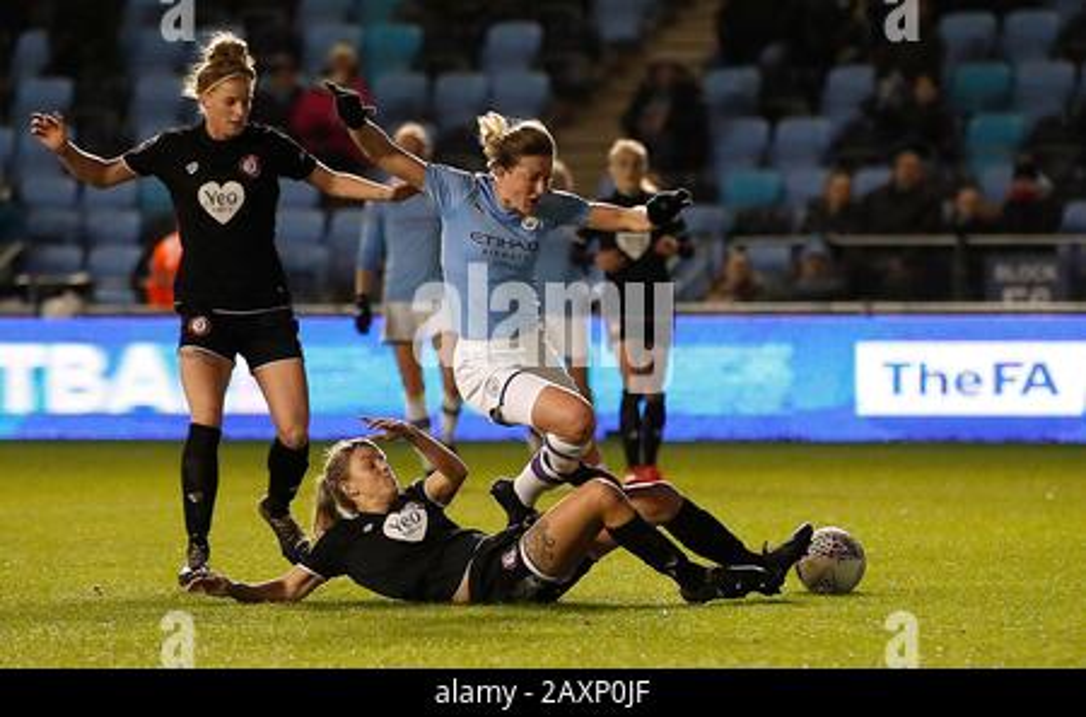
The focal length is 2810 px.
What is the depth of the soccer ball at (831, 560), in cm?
1050.8
